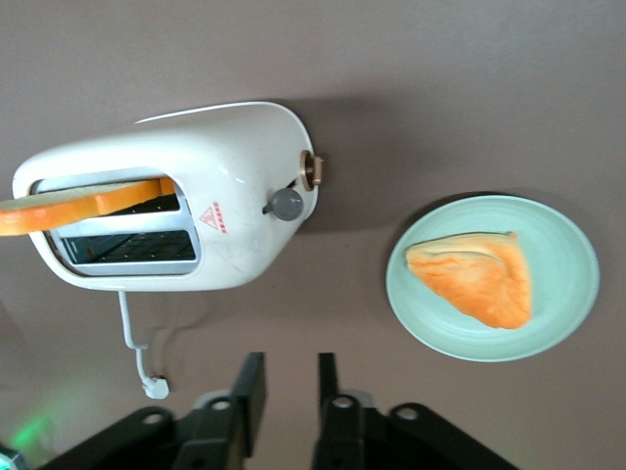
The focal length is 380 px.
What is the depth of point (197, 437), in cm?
9.2
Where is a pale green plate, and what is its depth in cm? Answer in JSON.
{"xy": [559, 254], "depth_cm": 36.9}
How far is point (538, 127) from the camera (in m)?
0.335
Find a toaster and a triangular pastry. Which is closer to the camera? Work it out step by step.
Toaster: at (240, 162), depth ≈ 25.8 cm
Triangular pastry: at (479, 271), depth ≈ 36.1 cm
Depths: 25.8 < 36.1
Closer to the camera: toaster
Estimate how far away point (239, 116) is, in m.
0.316
